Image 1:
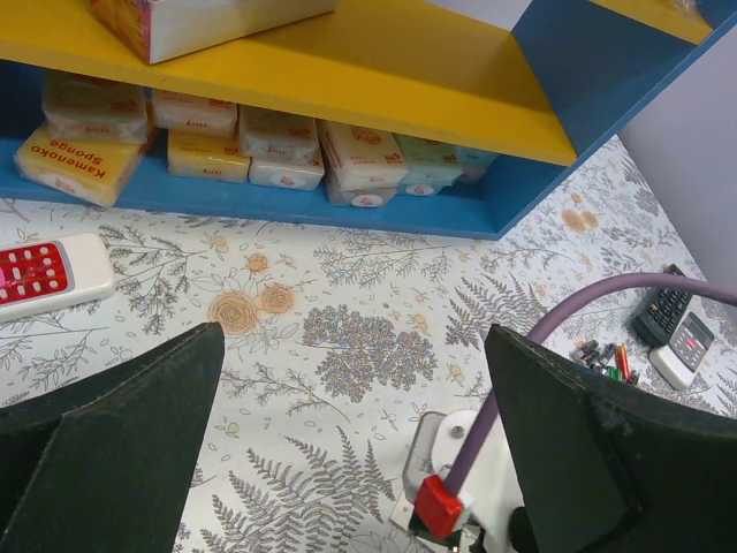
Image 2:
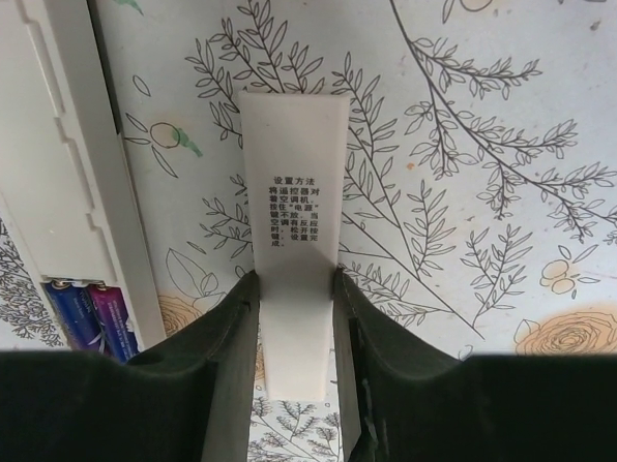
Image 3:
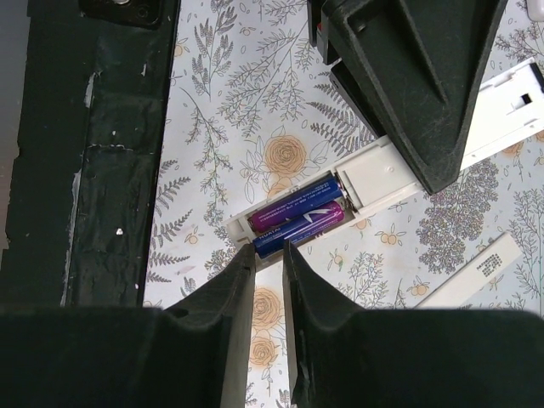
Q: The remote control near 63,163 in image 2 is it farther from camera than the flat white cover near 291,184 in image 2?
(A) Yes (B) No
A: (B)
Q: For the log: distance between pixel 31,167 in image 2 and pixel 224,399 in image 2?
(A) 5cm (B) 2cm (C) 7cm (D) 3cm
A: (C)
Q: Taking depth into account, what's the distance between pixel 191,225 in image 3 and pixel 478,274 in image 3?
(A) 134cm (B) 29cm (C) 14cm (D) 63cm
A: (B)
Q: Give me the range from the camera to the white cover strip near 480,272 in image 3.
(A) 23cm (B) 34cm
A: (B)
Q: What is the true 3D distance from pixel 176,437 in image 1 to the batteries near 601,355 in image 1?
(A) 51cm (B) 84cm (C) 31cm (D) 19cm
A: (A)
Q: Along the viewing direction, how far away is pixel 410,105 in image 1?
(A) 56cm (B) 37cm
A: (B)
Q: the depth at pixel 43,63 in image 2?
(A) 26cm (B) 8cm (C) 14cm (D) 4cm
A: (B)
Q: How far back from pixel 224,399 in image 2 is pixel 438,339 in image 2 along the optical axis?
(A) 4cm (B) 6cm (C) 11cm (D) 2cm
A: (C)
